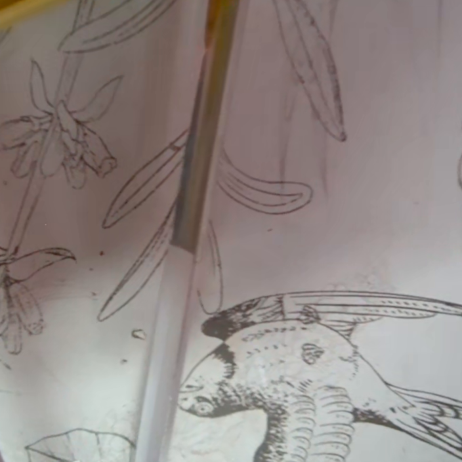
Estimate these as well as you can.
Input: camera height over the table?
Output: About 15.2 centimetres
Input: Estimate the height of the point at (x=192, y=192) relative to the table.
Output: About 0.0 centimetres
